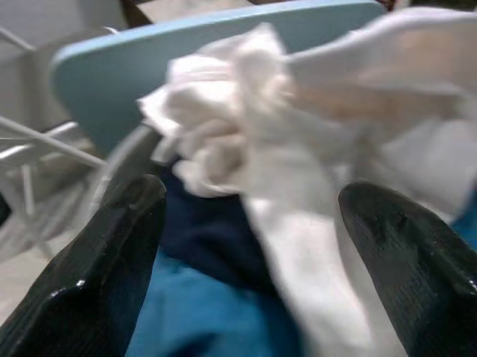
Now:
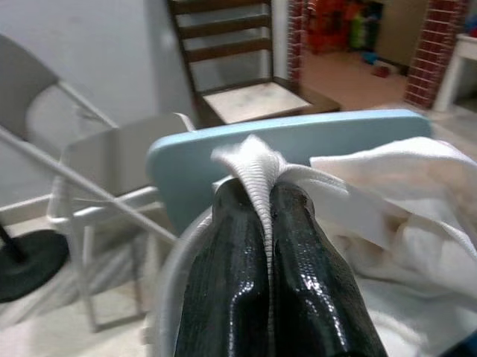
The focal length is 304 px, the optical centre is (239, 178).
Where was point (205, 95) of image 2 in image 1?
[138, 3]
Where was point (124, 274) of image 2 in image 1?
[80, 214]
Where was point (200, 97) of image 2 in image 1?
[132, 5]
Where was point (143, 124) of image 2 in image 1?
[65, 43]
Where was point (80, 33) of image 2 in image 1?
out of view
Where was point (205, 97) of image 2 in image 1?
[138, 6]
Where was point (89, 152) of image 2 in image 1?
[1, 82]
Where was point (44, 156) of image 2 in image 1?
out of view
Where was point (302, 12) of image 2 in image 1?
out of view
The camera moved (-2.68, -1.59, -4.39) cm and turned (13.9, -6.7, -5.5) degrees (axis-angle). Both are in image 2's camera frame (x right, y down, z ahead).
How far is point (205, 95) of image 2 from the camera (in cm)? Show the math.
Match in image 1: (138, 3)
Lens distortion: small
With the camera's turn undone = (138, 3) rotated by (-13.9, 6.7, 5.5) degrees = (196, 88)
Disparity in x = 196 - 205 = -9 px, too small to triangulate
Depth ≈ 102.1 cm
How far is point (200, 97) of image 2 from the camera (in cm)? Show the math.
Match in image 1: (132, 5)
Lens distortion: small
With the camera's turn undone = (132, 5) rotated by (-13.9, 6.7, 5.5) degrees = (190, 89)
Disparity in x = 190 - 200 = -10 px
Pixels from centre = 190 - 239 = -49 px
Depth = (focal length × move right - pixels from centre × move ahead) / disparity = (304 × (-2.68) - (-49) × (-4.39)) / (-10) = (-814.72 - 215.11) / (-10) = -1029.83 / (-10) = 103.0 cm
